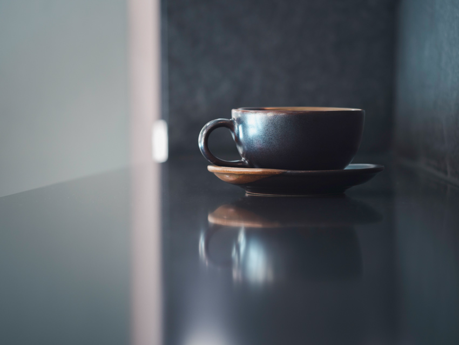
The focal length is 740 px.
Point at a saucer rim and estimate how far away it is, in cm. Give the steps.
Position in the image: (295, 173)
Endpoints: (209, 170), (384, 168)
Size in the image = sqrt((384 - 209)^2 + (170 - 168)^2) = 175 px
Physical size: about 14.0 cm
Distance = focal length * physical size / size in the image = 740 * 14.0 / 175 = 59.2 cm
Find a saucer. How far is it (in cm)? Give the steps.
Position in the image: (296, 180)
Endpoints: (210, 172), (382, 168)
Size in the image = sqrt((382 - 210)^2 + (172 - 168)^2) = 172 px
Physical size: about 13.7 cm
Distance = focal length * physical size / size in the image = 740 * 13.7 / 172 = 58.9 cm
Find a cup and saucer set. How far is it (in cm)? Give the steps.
Position in the image: (292, 151)
Endpoints: (200, 149), (383, 167)
Size in the image = sqrt((383 - 200)^2 + (167 - 149)^2) = 184 px
Physical size: about 14.9 cm
Distance = focal length * physical size / size in the image = 740 * 14.9 / 184 = 59.9 cm
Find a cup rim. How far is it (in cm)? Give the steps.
Position in the image: (296, 108)
Endpoints: (234, 108), (362, 110)
Size in the image = sqrt((362 - 234)^2 + (110 - 108)^2) = 128 px
Physical size: about 11.8 cm
Distance = focal length * physical size / size in the image = 740 * 11.8 / 128 = 68.2 cm
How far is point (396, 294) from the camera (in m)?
0.370
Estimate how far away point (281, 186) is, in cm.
58.9
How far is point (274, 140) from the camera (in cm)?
59.5
